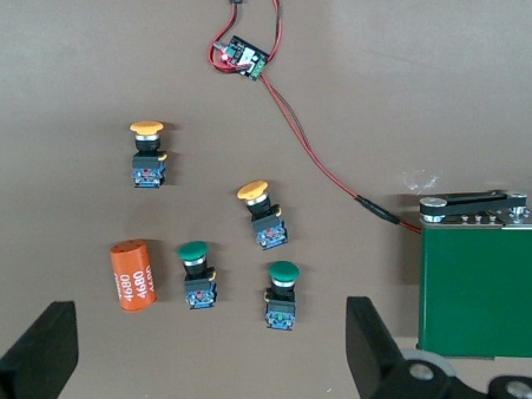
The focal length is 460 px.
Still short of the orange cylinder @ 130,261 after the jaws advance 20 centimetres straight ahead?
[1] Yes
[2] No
[1]
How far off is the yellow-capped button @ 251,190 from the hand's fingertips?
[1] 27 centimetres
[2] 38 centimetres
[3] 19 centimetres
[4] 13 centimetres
[2]
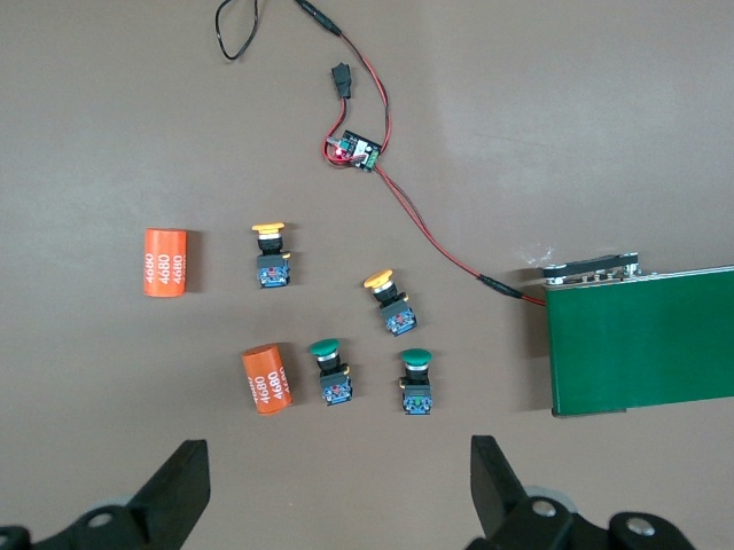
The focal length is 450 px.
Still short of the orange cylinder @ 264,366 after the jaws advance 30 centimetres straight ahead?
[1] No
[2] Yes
[2]
